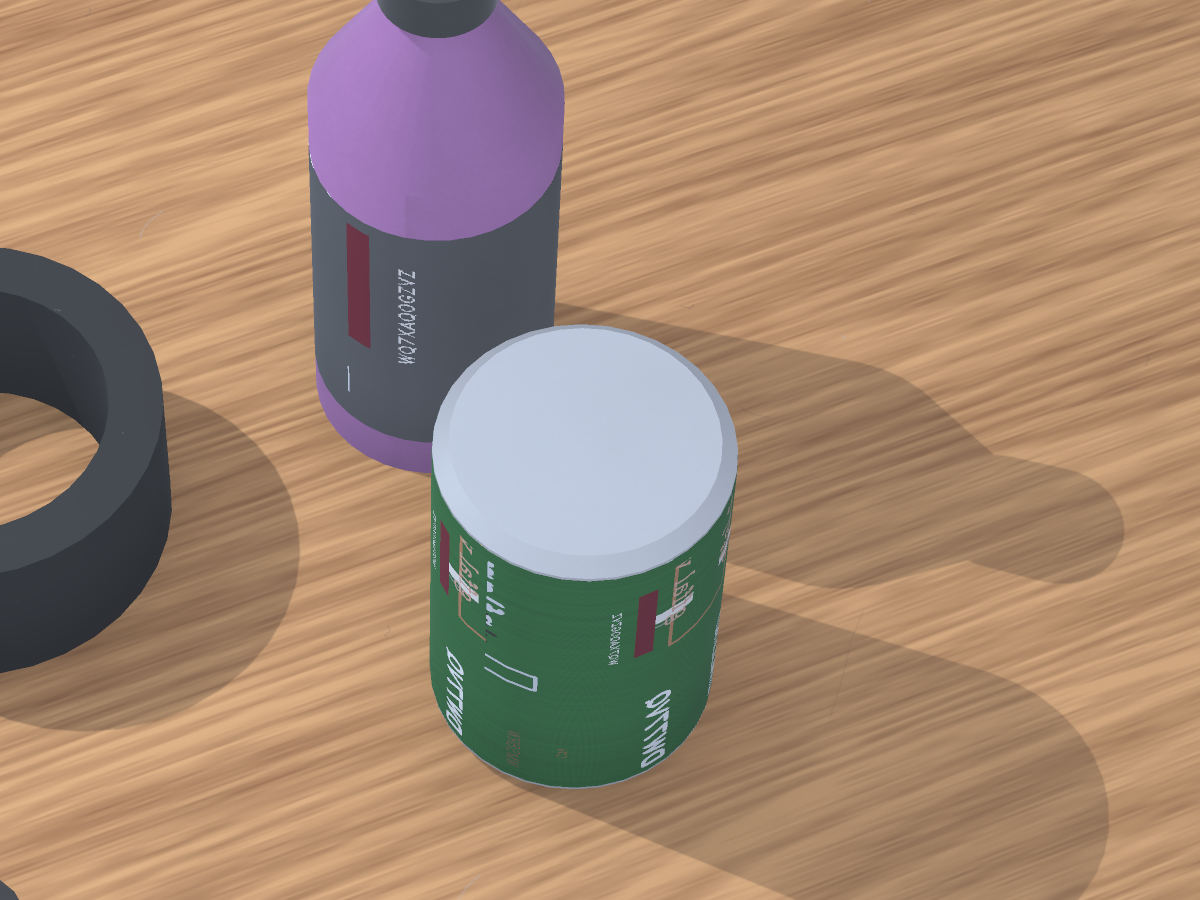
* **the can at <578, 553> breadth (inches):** 2.8
